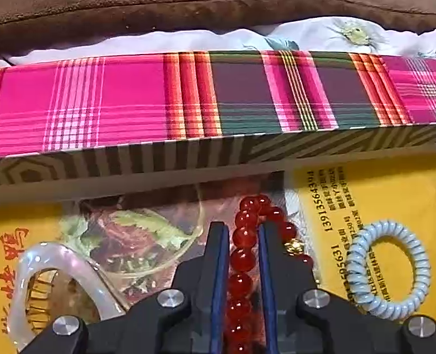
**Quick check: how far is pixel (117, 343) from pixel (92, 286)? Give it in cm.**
4.5 centimeters.

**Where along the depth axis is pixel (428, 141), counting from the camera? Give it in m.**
0.188 meters.

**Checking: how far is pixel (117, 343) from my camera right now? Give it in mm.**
67 millimeters.

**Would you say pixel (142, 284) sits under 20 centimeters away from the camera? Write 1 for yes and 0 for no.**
1

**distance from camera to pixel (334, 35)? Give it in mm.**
329 millimeters.

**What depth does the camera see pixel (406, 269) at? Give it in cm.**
16.3 centimeters.

